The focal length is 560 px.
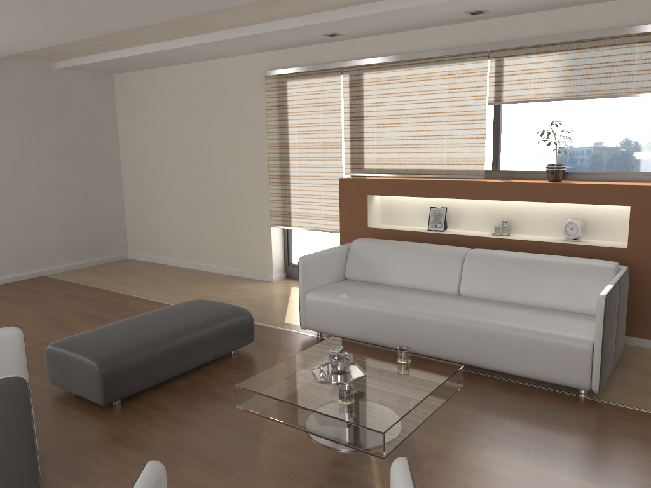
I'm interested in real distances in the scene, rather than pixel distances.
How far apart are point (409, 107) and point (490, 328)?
233cm

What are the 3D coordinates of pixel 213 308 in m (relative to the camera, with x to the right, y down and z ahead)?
(-0.84, 0.48, 4.21)

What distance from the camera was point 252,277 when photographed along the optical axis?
6597 millimetres

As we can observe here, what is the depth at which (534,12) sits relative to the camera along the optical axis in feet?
14.4

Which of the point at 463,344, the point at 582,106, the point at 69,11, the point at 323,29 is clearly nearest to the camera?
the point at 463,344

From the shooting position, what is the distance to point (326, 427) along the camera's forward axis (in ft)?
8.67

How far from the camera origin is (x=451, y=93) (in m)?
4.85

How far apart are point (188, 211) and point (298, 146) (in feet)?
6.47

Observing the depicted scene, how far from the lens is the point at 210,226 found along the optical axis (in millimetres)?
6909

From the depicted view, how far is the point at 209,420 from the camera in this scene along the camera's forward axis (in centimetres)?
322

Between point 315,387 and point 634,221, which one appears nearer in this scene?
point 315,387

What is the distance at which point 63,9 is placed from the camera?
3.97 meters

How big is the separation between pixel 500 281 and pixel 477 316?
1.69ft

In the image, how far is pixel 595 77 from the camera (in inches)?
165

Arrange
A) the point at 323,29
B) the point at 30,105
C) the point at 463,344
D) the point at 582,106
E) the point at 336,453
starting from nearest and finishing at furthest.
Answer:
the point at 336,453
the point at 463,344
the point at 582,106
the point at 323,29
the point at 30,105

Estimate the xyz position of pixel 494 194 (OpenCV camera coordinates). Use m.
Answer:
(1.41, -0.41, 4.68)

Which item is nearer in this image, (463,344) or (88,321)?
(463,344)

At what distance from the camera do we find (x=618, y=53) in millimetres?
4077

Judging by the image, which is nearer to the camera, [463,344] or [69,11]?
[463,344]

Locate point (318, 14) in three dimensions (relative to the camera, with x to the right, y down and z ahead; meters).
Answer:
(-0.06, -1.87, 4.59)

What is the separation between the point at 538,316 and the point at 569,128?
5.75ft

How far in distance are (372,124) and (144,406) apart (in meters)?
3.26

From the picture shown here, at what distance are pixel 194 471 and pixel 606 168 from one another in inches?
148
